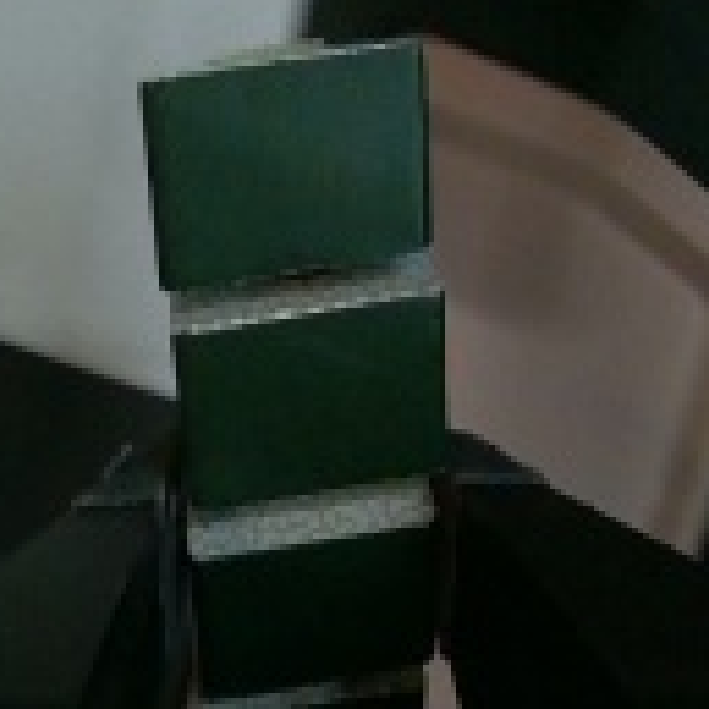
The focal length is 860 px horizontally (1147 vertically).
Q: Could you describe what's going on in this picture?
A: A dark gripper reaches up from the bottom of the view around a column of dark green, block-like sections with pale speckled bands between them. Behind it on the right is a pinkish-beige surface with a raised edge, like a tray, and a whitish surface shows at the upper left. The picture is dim and blurry.
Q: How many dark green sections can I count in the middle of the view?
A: Three
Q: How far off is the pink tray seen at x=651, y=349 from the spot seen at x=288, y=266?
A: They're about 23 cm apart.
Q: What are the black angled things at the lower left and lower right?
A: Gripper fingers
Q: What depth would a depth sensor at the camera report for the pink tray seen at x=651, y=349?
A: It's roughly 31 cm from the lens.
